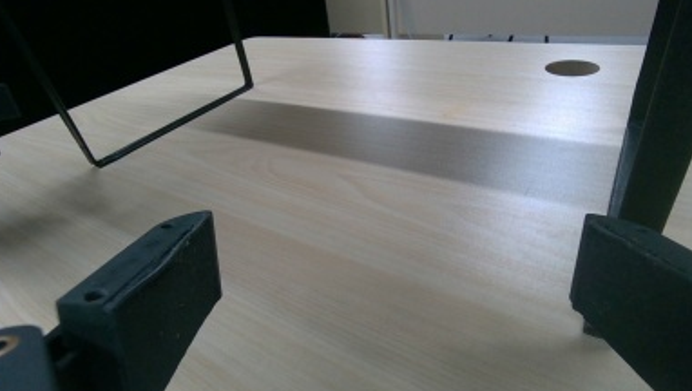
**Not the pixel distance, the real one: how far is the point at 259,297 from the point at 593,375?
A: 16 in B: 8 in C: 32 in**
B

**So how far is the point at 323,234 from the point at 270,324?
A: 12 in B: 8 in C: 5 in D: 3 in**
D

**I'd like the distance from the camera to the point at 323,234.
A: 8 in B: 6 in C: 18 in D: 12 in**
D

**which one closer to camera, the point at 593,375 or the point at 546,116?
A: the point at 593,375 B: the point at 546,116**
A

